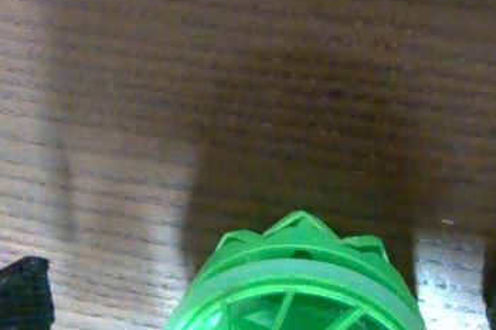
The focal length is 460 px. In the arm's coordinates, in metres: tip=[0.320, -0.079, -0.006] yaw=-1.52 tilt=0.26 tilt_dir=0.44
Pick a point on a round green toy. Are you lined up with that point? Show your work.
Round green toy: at (296, 309)
Where the gripper would land: (259, 283)
Gap right in the picture: about 0.008 m
Gap up in the picture: about 0.007 m (measured parallel to the ground, though from here the point appears below the landing spot)
Picture right, in the arm's axes = (cos(yaw), sin(yaw)) = (cos(-1.52), sin(-1.52)) = (0.051, -0.999)
Picture up, in the arm's axes = (-sin(yaw), cos(yaw)) = (0.999, 0.051)
Move = gap right * picture right + gap up * picture up = 0.008 * (0.051, -0.999) + 0.007 * (0.999, 0.051) = (0.007, -0.008) m
Goal = tip + move = (0.320, -0.079) + (0.007, -0.008) = (0.327, -0.087) m
Length of the move = sqrt(0.007^2 + (-0.008)^2) = 0.011 m
Lined up (within 0.02 m)? 0.011 < 0.02, so yes
